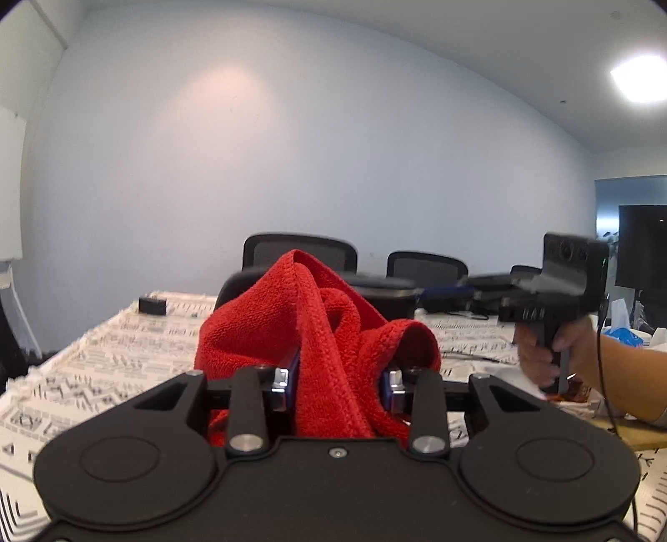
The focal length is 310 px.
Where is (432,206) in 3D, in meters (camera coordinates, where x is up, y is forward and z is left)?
(0.502, 2.037, -0.638)

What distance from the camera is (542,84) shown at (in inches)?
77.28

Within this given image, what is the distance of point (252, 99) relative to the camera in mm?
1647

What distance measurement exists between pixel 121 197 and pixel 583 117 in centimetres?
404.6

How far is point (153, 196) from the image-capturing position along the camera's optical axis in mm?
1535

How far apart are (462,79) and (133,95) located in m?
2.458

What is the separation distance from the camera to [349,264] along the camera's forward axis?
1.214m

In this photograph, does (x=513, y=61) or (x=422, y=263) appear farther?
(x=513, y=61)

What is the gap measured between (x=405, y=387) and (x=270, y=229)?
175.0cm

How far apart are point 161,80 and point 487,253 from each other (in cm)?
261.6

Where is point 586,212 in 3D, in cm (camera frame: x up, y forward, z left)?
(75.7, 261.7, -276.1)

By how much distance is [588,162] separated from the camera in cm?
263.5

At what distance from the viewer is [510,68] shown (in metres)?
1.914

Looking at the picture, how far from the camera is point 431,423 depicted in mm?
68

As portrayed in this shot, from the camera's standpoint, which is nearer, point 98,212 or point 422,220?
point 98,212

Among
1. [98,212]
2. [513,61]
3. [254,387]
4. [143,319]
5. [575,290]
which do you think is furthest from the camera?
[513,61]

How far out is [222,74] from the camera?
1.565m

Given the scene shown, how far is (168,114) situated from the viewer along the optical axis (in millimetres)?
1498

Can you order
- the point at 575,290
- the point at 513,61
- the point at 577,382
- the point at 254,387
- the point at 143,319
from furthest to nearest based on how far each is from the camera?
the point at 513,61, the point at 143,319, the point at 577,382, the point at 575,290, the point at 254,387

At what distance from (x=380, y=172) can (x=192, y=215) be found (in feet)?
3.888

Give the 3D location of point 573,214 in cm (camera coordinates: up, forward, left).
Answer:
(68.5, 252.8, -244.1)

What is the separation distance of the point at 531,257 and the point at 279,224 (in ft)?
6.868

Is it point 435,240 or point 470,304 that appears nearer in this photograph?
point 470,304
